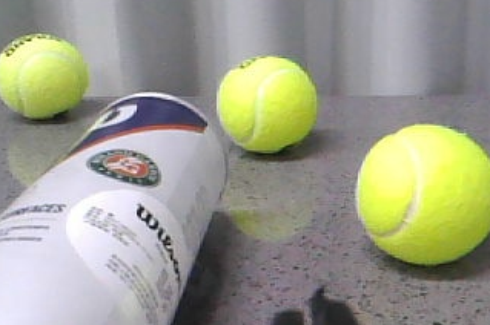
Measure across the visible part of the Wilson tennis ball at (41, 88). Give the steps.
Actual size ≈ 6.5 cm
Endpoints: (41, 34), (41, 118)
Apparent size = 118 − 34 = 84 px
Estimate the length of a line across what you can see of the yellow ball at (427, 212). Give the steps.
Actual size ≈ 6.5 cm
Endpoints: (427, 124), (427, 264)
Apparent size = 264 − 124 = 140 px
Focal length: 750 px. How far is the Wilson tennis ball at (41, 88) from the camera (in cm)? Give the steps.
Distance = focal length × actual size / apparent size = 750 × 6.5 / 84 = 58.0 cm
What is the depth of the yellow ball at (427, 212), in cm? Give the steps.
Distance = focal length × actual size / apparent size = 750 × 6.5 / 140 = 34.8 cm
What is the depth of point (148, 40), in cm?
66.6
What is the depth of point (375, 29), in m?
0.653
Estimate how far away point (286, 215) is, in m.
0.419
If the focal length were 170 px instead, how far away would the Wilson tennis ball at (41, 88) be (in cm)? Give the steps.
Distance = focal length × actual size / apparent size = 170 × 6.5 / 84 = 13.2 cm
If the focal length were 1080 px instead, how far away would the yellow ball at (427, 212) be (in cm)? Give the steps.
Distance = focal length × actual size / apparent size = 1080 × 6.5 / 140 = 50.1 cm
